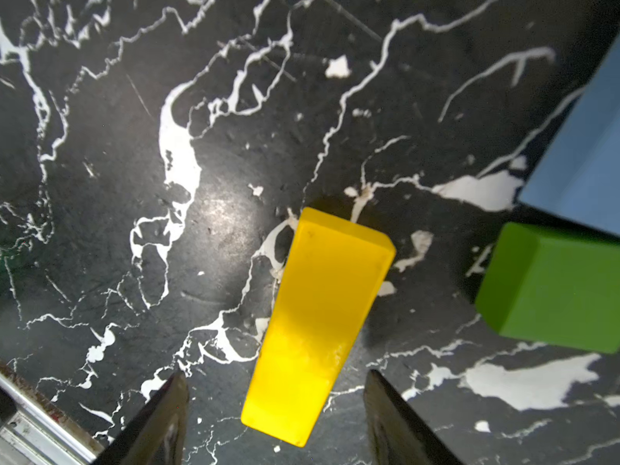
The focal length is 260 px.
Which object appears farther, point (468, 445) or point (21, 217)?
point (468, 445)

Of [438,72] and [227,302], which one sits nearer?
[438,72]

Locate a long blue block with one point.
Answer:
[600,141]

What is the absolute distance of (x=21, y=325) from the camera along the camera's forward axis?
0.393 ft

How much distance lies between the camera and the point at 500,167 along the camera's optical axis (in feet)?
0.275

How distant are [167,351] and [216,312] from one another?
1.45 inches

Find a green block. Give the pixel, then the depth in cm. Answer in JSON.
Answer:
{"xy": [568, 289], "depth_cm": 8.0}

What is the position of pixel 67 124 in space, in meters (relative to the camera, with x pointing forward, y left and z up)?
(0.085, 0.089, 0.037)

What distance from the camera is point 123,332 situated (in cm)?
11.6

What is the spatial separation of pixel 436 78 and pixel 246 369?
0.407ft

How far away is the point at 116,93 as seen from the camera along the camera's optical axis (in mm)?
81

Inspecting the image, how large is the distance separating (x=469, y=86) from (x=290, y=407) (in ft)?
0.379

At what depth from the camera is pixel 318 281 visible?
0.083 metres

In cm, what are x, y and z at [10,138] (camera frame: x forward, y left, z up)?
(8.8, 11.8, 3.5)

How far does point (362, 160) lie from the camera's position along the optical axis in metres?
0.085

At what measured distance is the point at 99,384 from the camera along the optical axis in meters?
0.129

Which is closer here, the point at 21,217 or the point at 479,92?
the point at 479,92

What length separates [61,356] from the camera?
0.410 ft

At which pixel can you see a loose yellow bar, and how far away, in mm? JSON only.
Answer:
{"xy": [319, 314], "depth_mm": 87}

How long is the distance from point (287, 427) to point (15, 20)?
16.9cm
